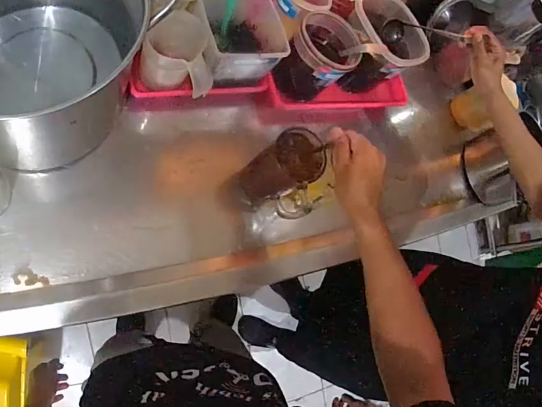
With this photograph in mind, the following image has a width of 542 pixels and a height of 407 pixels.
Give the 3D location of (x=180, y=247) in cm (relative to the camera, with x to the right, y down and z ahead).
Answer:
(-15.7, 7.7, 66.9)

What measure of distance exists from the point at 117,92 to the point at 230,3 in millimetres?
256

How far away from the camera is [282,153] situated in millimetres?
571

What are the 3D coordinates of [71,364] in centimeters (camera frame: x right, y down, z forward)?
(-68.8, 58.5, 118.2)

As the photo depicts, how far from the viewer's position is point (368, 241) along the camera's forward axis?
19.21 inches

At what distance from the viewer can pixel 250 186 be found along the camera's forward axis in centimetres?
68.2

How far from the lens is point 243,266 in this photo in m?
0.73

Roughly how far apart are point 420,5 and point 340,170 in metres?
0.67

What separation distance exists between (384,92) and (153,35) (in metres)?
0.54

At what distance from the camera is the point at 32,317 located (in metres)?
0.52

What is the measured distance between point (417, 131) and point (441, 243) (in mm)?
1305

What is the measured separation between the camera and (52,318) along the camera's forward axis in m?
0.54

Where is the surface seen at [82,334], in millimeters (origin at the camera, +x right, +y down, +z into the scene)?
(-653, 474, 1226)

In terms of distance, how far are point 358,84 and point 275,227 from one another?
38.5 cm

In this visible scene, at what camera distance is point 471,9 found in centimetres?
92.3

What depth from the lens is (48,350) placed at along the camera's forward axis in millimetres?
1121

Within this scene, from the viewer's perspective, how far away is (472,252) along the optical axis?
2.14 m
